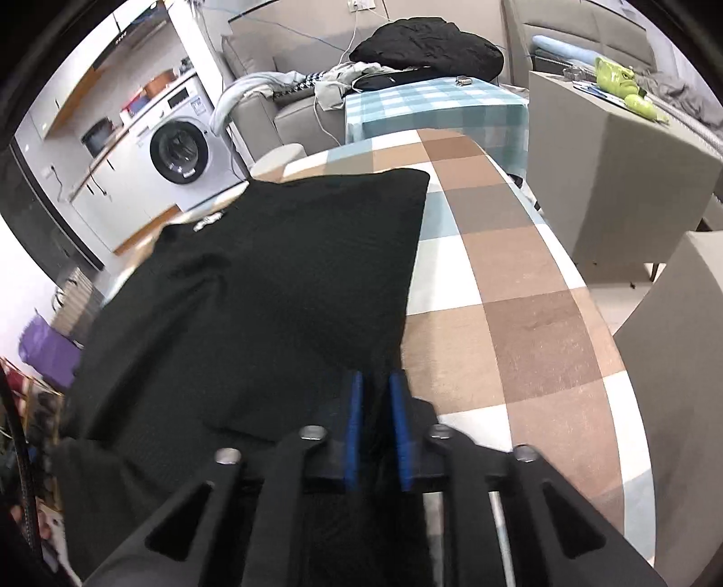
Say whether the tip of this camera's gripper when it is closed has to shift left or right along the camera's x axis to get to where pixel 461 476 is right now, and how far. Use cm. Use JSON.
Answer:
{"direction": "right", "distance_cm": 2.2}

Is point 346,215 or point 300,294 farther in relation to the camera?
point 346,215

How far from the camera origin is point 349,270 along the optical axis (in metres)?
0.204

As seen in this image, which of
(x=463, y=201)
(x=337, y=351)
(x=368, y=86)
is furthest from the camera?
(x=368, y=86)

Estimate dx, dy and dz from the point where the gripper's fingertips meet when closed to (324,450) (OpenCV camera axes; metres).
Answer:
(-0.015, 0.005, -0.053)

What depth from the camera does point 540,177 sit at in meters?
0.642

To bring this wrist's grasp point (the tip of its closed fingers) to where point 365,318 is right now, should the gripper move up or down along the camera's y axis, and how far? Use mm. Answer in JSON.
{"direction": "up", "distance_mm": 33}

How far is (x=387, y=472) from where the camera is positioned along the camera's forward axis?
124 mm

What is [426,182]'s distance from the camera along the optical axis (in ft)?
0.815

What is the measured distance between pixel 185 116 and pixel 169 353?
6.565 feet

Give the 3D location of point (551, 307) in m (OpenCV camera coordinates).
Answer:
(0.122, -0.004, 0.159)

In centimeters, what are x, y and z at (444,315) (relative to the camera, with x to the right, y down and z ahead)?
(4.8, 0.2, 17.8)

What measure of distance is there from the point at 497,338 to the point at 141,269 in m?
0.505

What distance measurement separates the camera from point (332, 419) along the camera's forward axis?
9.3 cm

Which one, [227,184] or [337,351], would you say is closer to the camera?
[337,351]

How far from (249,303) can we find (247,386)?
0.077 meters

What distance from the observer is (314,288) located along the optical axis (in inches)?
7.90

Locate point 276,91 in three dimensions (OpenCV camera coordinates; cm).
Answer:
(-56.0, -131.1, 118.3)

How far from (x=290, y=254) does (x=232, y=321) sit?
0.077 m

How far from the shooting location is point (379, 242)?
0.707ft

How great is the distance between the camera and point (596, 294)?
23.61 inches

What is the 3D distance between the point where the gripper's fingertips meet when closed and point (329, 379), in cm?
4.7

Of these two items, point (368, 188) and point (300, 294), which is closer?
point (300, 294)

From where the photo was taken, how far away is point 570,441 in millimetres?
112

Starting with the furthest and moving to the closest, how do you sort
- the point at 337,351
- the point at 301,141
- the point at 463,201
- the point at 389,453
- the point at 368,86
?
the point at 301,141
the point at 368,86
the point at 463,201
the point at 337,351
the point at 389,453

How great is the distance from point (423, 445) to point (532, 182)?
93.2 centimetres

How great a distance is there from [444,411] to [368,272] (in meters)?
0.109
